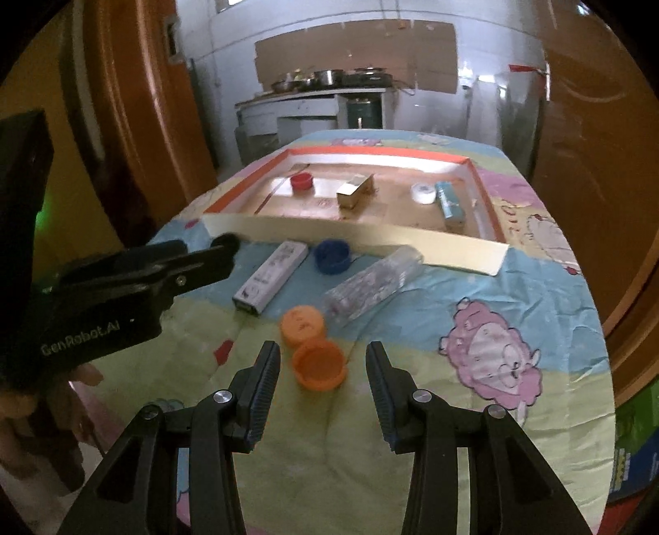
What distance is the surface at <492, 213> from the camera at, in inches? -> 7.9 in
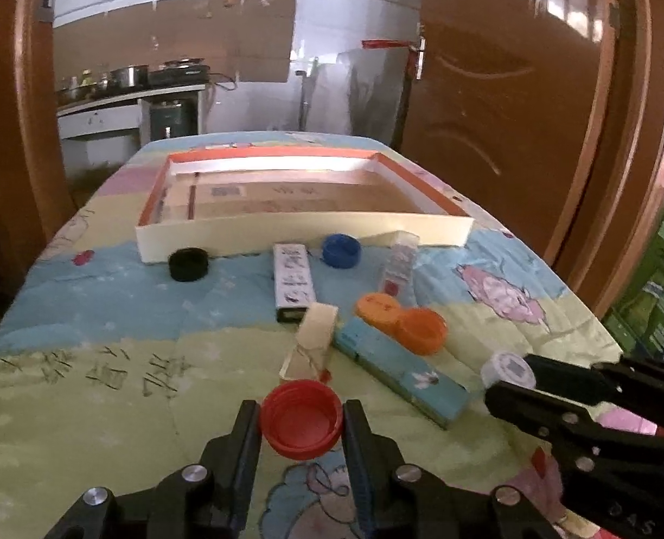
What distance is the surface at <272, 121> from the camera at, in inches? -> 80.8 in
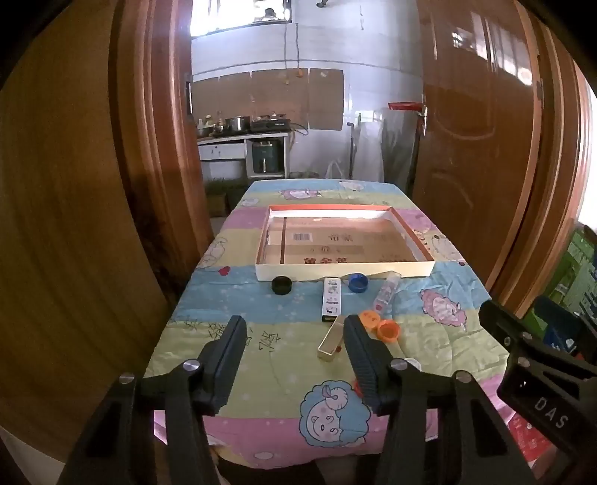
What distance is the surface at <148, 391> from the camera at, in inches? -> 2.3 in
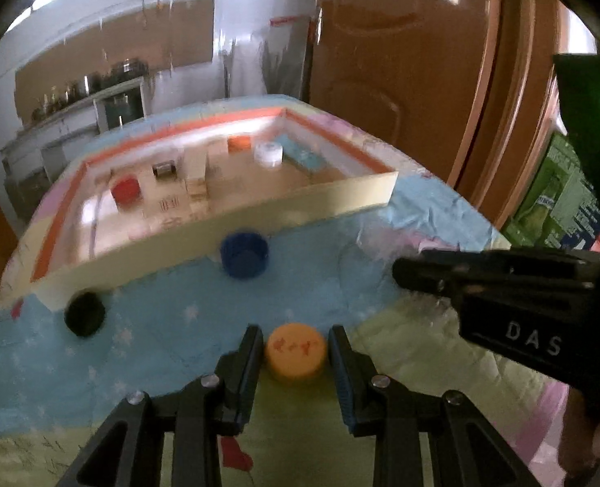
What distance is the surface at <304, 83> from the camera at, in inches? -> 43.3 in
